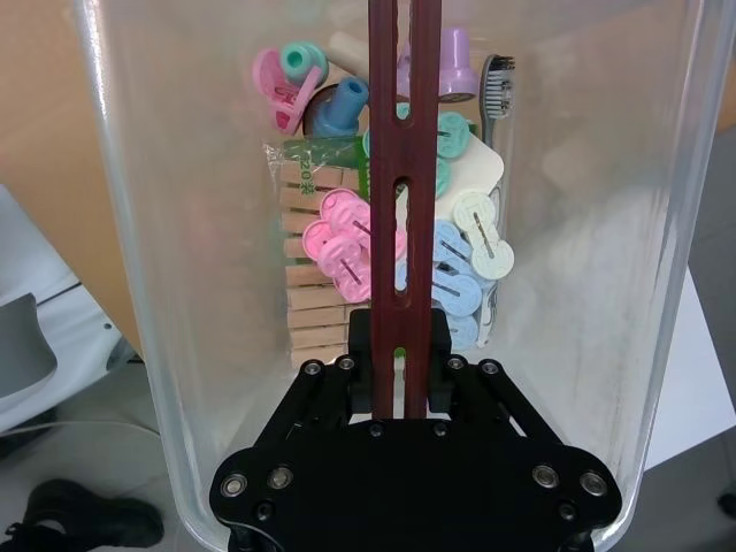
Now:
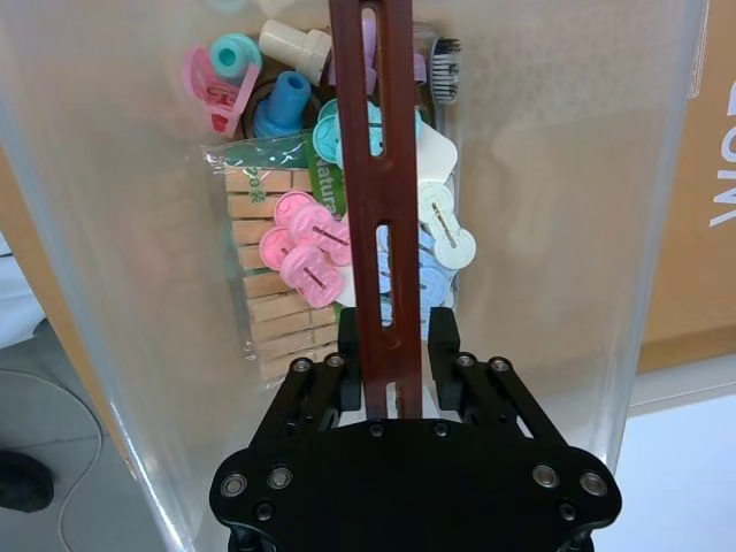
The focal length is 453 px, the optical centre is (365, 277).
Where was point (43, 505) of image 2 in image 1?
[156, 539]
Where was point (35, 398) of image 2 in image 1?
[126, 444]
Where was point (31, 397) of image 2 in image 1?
[123, 444]
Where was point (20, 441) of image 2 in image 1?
[124, 486]
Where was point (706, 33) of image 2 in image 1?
out of view
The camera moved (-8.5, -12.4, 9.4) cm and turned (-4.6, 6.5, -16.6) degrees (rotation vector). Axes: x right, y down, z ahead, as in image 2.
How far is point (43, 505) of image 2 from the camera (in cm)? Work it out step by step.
In image 1: (156, 539)
Lens distortion: small
Corrected for the turn = (156, 539) rotated by (4.6, -6.5, 16.6) degrees = (35, 430)
Parallax in y = 430 − 505 = -75 px
Pixels from centre = 430 − 277 = 153 px
Depth = (focal length × move down − pixels from centre × move ahead) ÷ parallax = (453 × (-12.4) − 153 × 9.4) ÷ (-75) = (-5617.2 − 1438.2) ÷ (-75) = -7055.4 ÷ (-75) = 94.1 cm
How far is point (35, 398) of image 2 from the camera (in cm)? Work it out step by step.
In image 1: (126, 444)
Lens distortion: small
Corrected for the turn = (126, 444) rotated by (4.6, -6.5, 16.6) degrees = (26, 329)
Parallax in y = 329 − 398 = -69 px
Pixels from centre = 329 − 277 = 52 px
Depth = (focal length × move down − pixels from centre × move ahead) ÷ parallax = (453 × (-12.4) − 52 × 9.4) ÷ (-69) = (-5617.2 − 488.8) ÷ (-69) = -6106 ÷ (-69) = 88.5 cm
